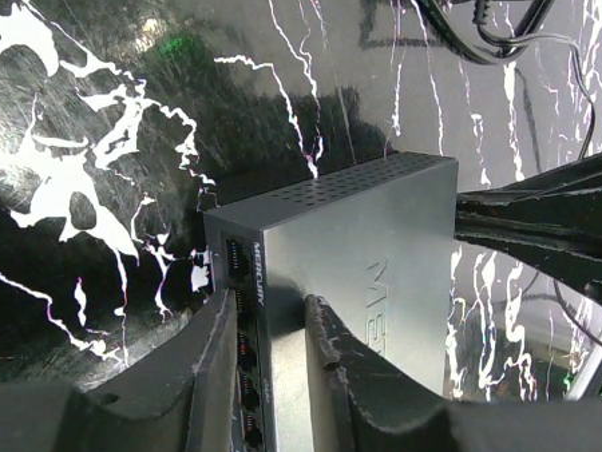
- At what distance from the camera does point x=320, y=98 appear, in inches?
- It's roughly 6.8 in from the lens.
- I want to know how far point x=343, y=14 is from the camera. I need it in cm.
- I'd say 17.2 cm.
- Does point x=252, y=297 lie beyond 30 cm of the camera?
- No.
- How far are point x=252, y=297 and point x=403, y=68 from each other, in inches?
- I get 4.5 in.
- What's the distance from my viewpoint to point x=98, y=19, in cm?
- Close to 11.6 cm.
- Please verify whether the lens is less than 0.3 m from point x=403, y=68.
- Yes.
